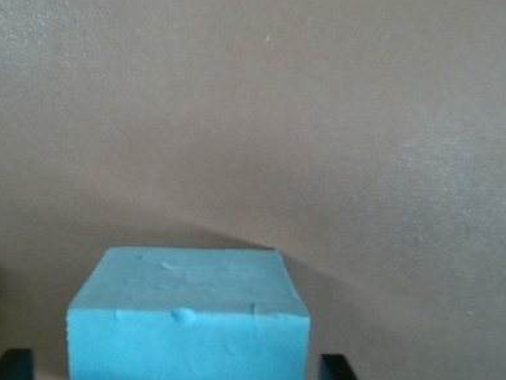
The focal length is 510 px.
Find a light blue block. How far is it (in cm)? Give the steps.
Location: (187, 340)
Endpoints: (70, 372), (305, 372)
Size in the image = 305 - 70 = 235 px
Actual size: about 6.0 cm
Depth = focal length * actual size / size in the image = 510 * 6.0 / 235 = 13.0 cm
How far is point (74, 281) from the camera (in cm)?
18.7
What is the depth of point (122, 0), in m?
0.17
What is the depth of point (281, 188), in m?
0.18
